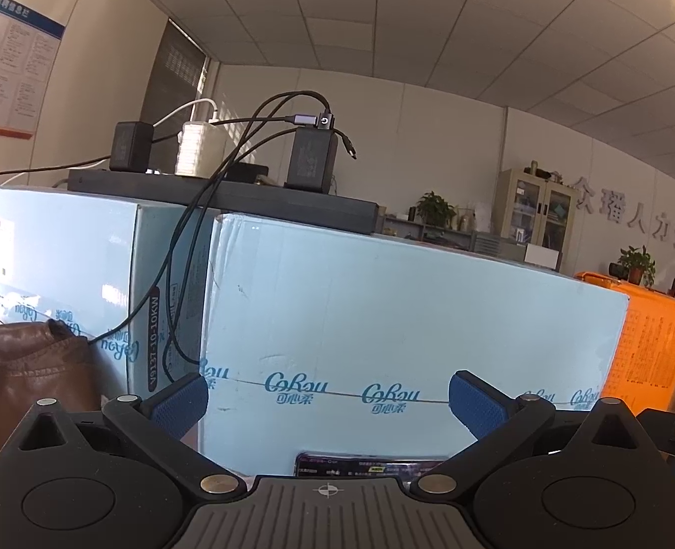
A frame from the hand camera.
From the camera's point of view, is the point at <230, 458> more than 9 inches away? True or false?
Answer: true
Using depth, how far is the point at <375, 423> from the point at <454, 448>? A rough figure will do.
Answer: 4 inches
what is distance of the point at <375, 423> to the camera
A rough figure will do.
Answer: 13 inches
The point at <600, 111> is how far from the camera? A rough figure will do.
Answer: 110 inches
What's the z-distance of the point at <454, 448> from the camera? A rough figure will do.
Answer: 14 inches
